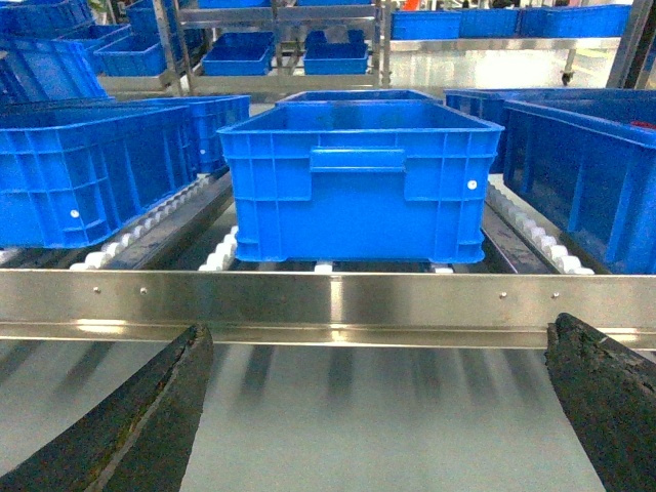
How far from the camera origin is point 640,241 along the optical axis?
471 millimetres

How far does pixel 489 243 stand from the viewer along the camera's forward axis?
552 millimetres

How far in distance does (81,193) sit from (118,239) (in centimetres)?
10.2

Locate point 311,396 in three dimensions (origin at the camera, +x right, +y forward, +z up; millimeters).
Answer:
(-45, 758, -263)

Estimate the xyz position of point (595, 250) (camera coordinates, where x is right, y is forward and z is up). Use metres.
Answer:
(0.342, 0.540, 0.005)

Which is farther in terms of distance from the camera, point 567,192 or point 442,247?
point 567,192

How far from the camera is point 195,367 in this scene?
90 millimetres

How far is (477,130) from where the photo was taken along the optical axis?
1.444 feet

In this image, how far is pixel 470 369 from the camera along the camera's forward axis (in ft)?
2.654

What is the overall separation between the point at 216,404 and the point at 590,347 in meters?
0.760

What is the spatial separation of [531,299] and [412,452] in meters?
0.349

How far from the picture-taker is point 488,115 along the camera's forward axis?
88.6 cm

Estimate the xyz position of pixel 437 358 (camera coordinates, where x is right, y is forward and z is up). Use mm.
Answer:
(206, 835, -212)

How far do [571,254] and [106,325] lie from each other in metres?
0.651

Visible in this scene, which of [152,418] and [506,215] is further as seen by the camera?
[506,215]

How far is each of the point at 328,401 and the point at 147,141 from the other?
56.4 cm

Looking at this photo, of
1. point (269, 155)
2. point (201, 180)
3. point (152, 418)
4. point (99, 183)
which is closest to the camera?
point (152, 418)

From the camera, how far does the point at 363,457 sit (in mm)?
658

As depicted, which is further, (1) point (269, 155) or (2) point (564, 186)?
(2) point (564, 186)

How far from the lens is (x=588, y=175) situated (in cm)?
54.6

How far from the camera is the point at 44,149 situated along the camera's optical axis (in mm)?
510

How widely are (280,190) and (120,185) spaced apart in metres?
0.309

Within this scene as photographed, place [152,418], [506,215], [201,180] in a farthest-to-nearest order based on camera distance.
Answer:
[201,180] > [506,215] > [152,418]
